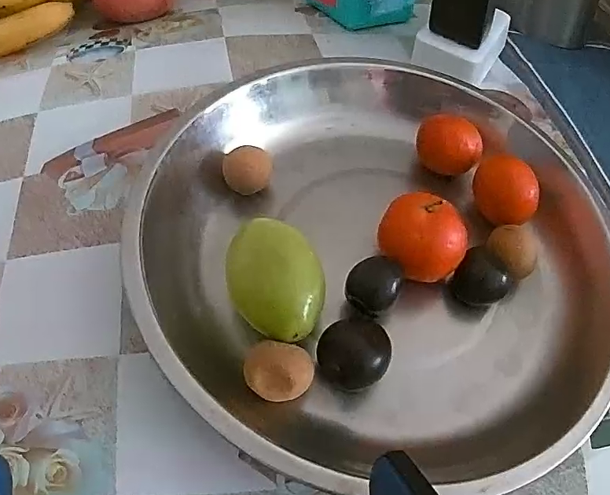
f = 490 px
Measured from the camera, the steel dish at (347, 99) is 27.6 cm away.
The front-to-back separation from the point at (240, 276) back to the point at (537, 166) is 6.4 cm.
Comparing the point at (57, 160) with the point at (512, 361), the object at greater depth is the point at (57, 160).
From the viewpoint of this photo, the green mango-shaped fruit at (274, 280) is 17.9 cm away.
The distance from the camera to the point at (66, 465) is 16.0 cm.
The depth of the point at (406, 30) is 36.8 cm.
